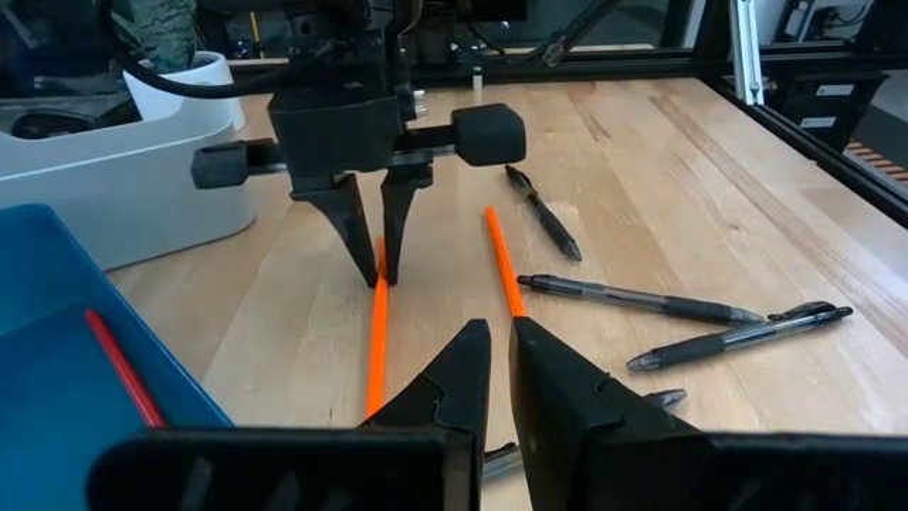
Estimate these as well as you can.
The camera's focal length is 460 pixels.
If you average the pixel positions of the orange pencil @ 508,278 and the red pencil @ 128,375, is the result to the right or left of the red pencil @ 128,375?
=> Right
If the photo were rotated 180 degrees, which side would the red pencil @ 128,375 end up on, right or left?
=> Right
